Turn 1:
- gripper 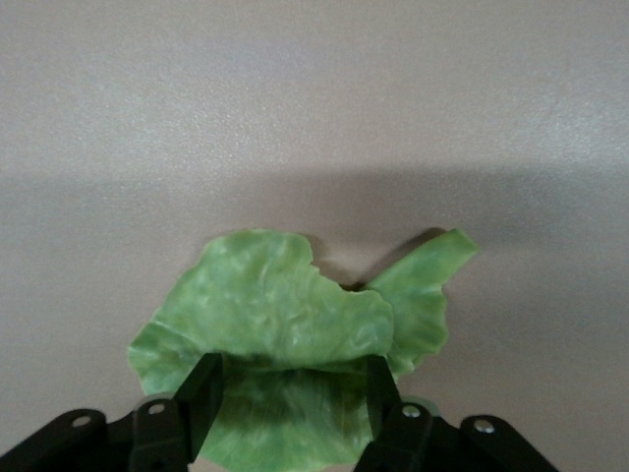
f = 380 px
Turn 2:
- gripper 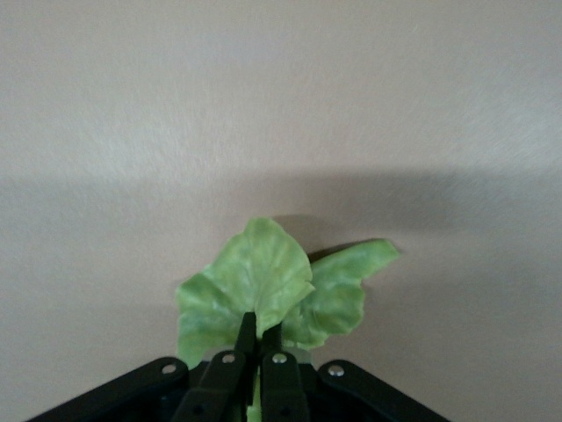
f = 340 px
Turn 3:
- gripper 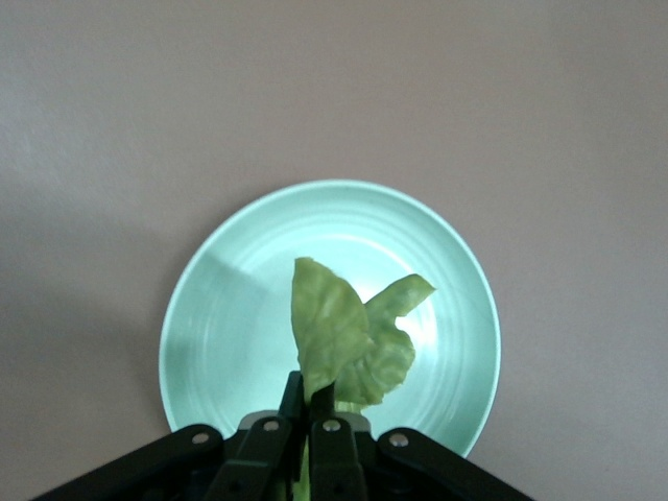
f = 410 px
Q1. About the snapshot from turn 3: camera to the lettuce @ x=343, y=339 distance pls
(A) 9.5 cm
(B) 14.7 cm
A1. B

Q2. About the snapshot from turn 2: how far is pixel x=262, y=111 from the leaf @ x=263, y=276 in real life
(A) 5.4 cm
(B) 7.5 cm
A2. B

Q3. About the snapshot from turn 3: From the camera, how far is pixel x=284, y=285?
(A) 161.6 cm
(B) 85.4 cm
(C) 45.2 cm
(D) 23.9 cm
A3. D

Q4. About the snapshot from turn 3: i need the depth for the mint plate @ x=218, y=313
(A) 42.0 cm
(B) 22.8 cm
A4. B

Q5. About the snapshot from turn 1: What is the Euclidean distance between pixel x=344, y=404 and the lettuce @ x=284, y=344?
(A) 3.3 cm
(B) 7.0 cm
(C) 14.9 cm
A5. A

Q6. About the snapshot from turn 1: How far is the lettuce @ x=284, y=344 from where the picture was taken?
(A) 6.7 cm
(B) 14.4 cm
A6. B

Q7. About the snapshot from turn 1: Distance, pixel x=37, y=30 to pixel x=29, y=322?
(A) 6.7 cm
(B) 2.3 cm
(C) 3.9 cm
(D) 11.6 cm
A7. D

